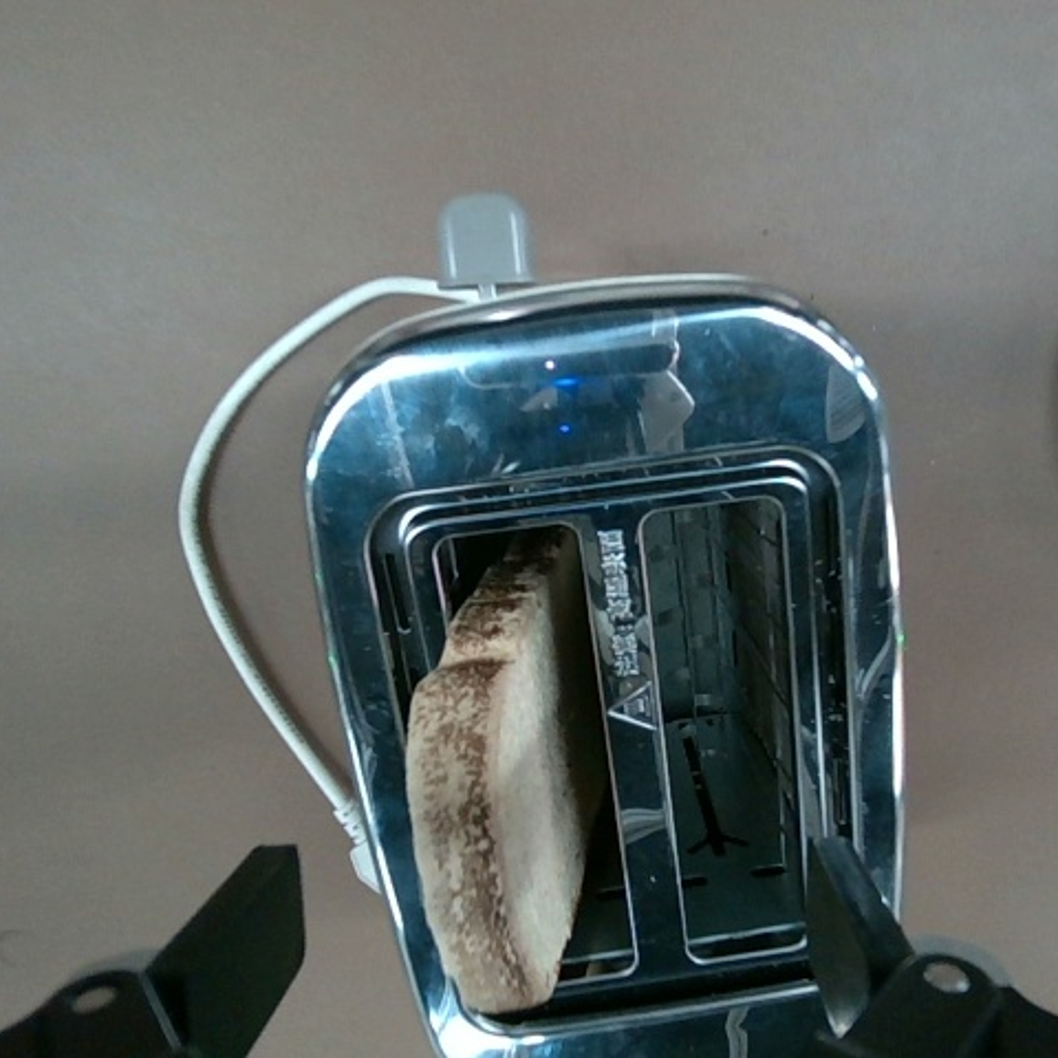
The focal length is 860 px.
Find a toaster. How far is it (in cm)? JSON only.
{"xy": [686, 419], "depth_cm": 20.3}
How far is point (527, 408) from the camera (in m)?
0.200
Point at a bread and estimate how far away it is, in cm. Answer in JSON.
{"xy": [505, 754], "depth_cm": 19.4}
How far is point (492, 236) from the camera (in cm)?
24.1
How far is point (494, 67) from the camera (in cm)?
34.6
